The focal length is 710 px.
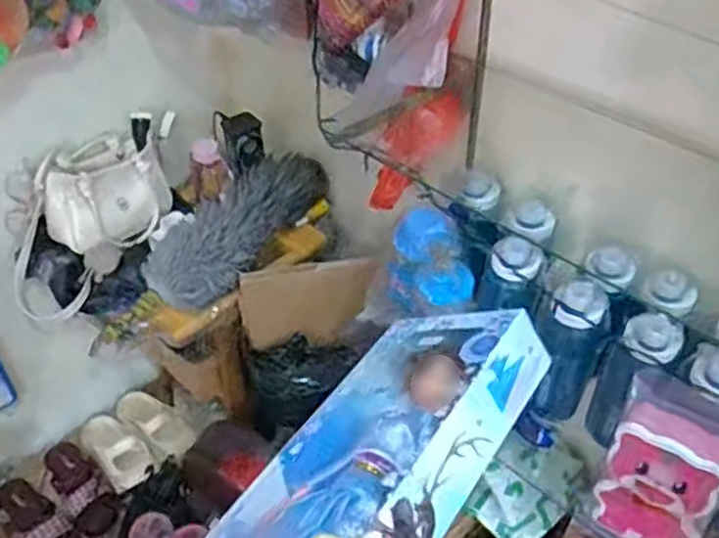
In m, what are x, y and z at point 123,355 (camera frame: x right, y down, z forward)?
(-0.547, 0.201, 1.647)

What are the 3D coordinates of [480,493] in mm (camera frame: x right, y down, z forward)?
(200, 372, 1173)

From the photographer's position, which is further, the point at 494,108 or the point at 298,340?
the point at 298,340

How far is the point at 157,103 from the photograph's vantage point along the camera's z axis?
1311 mm

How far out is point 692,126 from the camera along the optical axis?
0.886 metres

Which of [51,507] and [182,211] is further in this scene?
[51,507]

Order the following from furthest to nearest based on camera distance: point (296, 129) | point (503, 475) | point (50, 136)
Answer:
1. point (296, 129)
2. point (50, 136)
3. point (503, 475)

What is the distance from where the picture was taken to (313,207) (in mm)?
1371

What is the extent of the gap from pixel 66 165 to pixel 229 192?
28.3 cm

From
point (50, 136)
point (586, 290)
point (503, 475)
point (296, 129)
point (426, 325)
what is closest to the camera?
point (426, 325)

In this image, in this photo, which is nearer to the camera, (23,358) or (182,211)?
(182,211)

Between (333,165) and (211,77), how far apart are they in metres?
0.297

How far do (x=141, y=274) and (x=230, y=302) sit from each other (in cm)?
15.7

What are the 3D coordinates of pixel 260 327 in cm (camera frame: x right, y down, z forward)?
(-17.8, 10.4, 126.7)

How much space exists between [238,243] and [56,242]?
31.9 centimetres

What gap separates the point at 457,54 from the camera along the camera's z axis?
3.080ft

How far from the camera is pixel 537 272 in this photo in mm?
916

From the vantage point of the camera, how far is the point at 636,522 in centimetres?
82.7

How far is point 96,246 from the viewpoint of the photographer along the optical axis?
124.7 cm

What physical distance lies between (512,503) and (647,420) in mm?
396

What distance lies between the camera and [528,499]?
3.710ft

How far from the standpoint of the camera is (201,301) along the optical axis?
47.46 inches

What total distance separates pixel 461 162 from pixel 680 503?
1.759 ft
